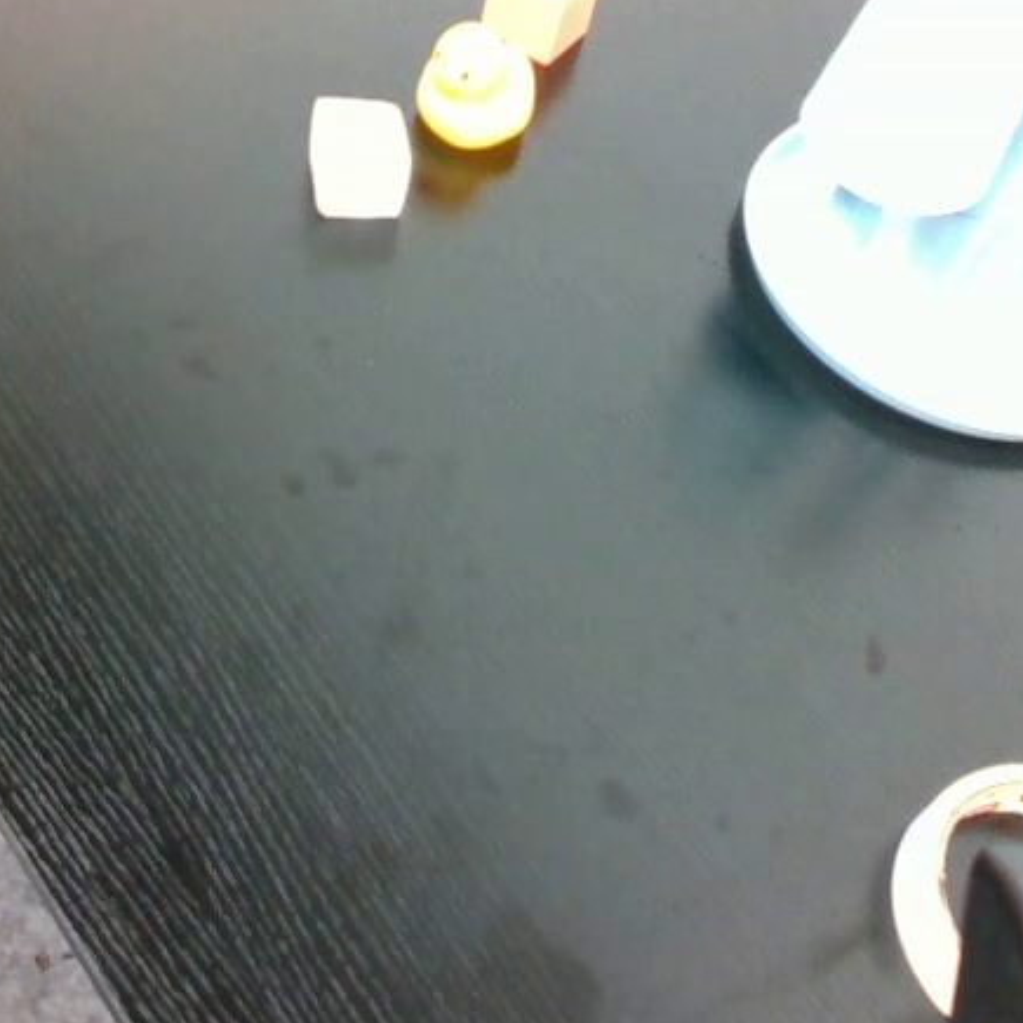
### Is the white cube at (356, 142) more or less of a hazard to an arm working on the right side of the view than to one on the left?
less

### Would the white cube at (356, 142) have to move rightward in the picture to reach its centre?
yes

